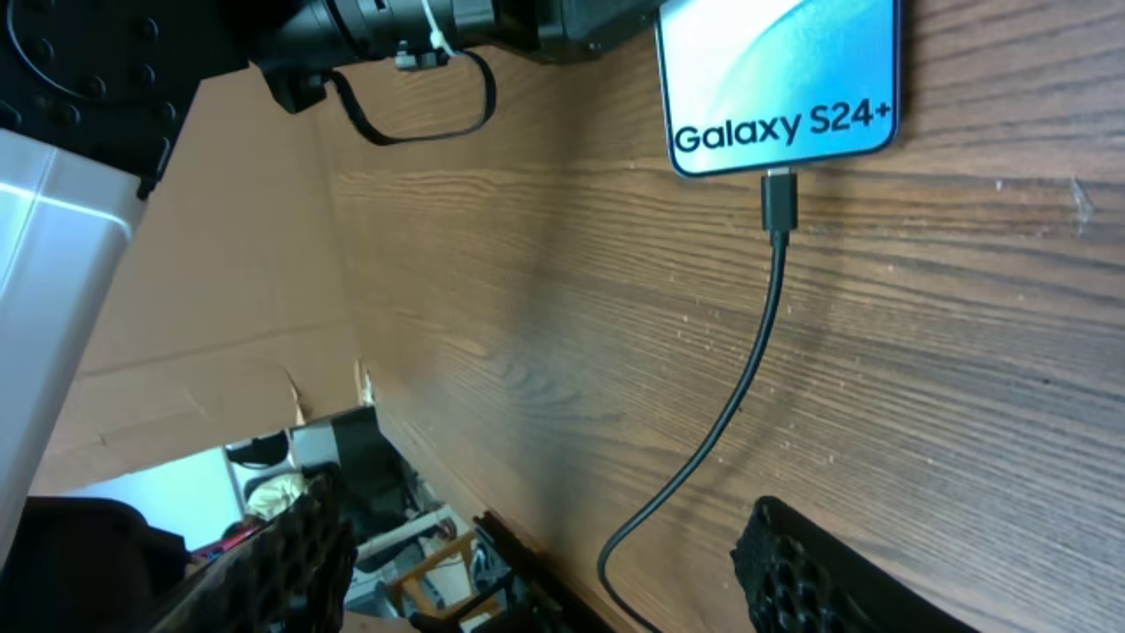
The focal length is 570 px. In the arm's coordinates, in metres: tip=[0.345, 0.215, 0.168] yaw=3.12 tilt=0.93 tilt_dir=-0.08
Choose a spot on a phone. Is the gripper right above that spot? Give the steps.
Phone: at (779, 67)
Spot straight below the gripper: (974, 303)
Gap right in the picture ≈ -0.063 m
Gap up in the picture ≈ 0.074 m
Picture right, in the arm's axes = (cos(yaw), sin(yaw)) = (cos(3.12), sin(3.12)) = (-1.000, 0.022)
Picture up, in the arm's axes = (-sin(yaw), cos(yaw)) = (-0.022, -1.000)
Move = gap right * picture right + gap up * picture up = -0.063 * (-1.000, 0.022) + 0.074 * (-0.022, -1.000) = (0.061, -0.075) m
Target = tip + move = (0.345, 0.215) + (0.061, -0.075) = (0.406, 0.140) m
Distance to move = sqrt(0.061^2 + (-0.075)^2) = 0.097 m
Lined up (within 0.02 m)? 0.097 >= 0.02, so no
